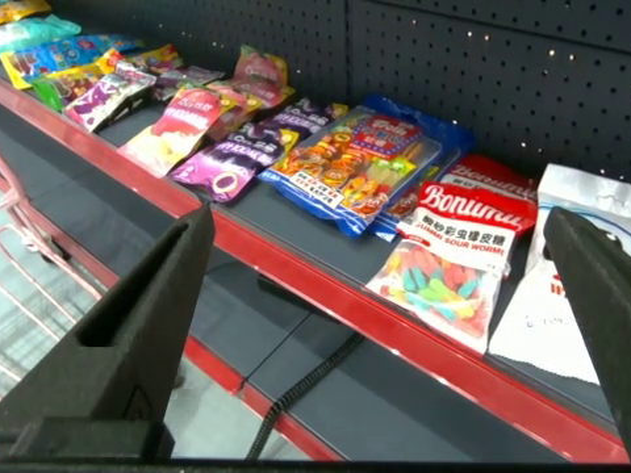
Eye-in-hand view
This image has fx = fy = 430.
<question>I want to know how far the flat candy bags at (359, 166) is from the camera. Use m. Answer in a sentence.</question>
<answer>From the lens, the flat candy bags at (359, 166) is about 0.521 metres away.</answer>
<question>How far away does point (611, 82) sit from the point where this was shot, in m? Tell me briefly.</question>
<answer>Point (611, 82) sits 0.437 metres from the camera.</answer>
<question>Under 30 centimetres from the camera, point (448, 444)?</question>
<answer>Nope</answer>
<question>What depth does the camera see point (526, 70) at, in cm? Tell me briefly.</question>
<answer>Point (526, 70) appears at a camera distance of 48.5 centimetres.</answer>
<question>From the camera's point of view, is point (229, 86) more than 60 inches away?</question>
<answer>Nope</answer>
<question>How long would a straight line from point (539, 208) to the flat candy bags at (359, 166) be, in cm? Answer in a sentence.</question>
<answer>A straight line from point (539, 208) to the flat candy bags at (359, 166) would be 20.5 centimetres long.</answer>
